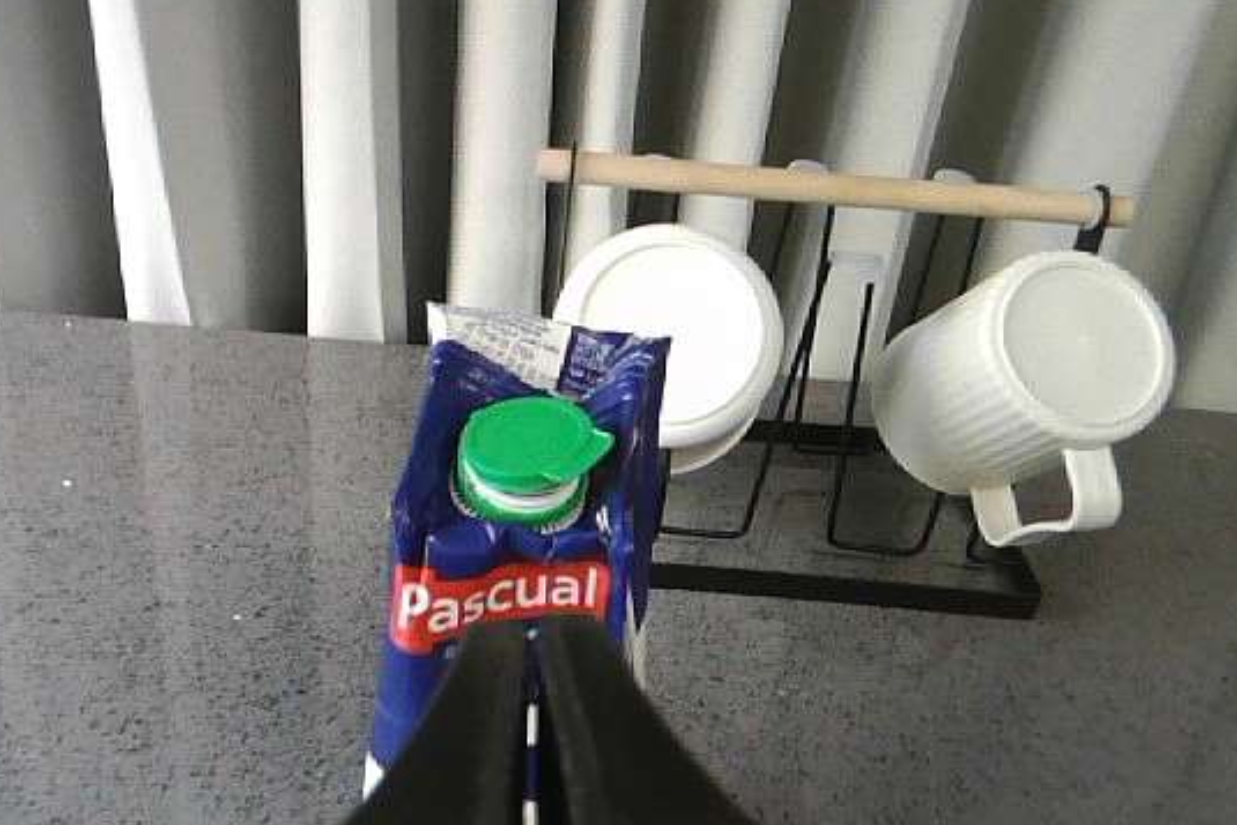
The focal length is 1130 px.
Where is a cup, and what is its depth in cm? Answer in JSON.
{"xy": [1046, 363], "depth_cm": 41.6}
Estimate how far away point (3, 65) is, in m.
0.609
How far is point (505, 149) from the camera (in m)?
0.612
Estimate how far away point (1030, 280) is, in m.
0.423
